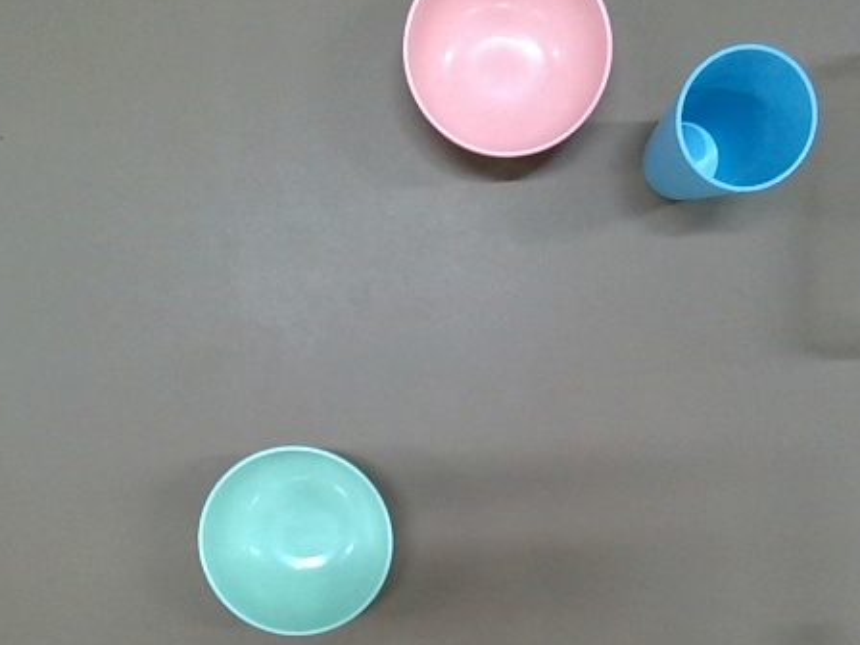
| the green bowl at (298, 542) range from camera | 56.4 cm |
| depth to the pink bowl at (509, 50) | 51.5 cm |
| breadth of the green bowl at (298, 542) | 13.9 cm |
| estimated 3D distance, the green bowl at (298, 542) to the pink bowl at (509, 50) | 38.6 cm |
